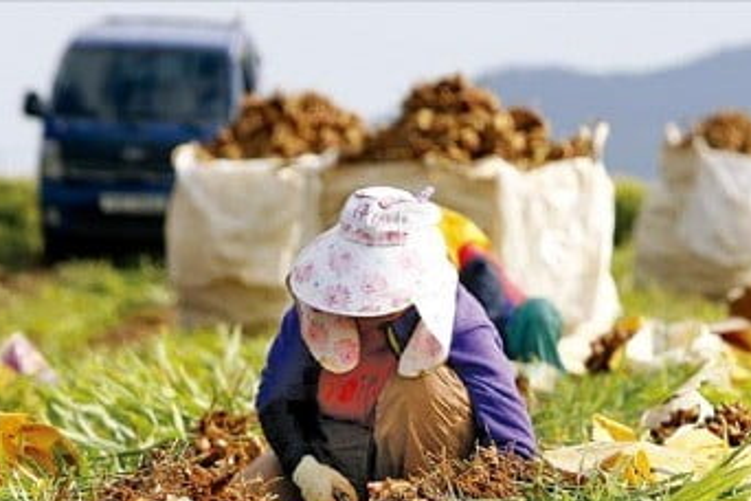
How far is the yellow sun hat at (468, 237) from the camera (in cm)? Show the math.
Opposite edges: (440, 206), (466, 261)
Actual span ~ 18.4 cm
Span in the image = sqrt((466 - 440)**2 + (261 - 206)**2) = 61 px
Focal length ~ 3780 px
Distance from the camera = focal length * actual span / span in the image = 3780 * 18.4 / 61 = 1140.2 cm
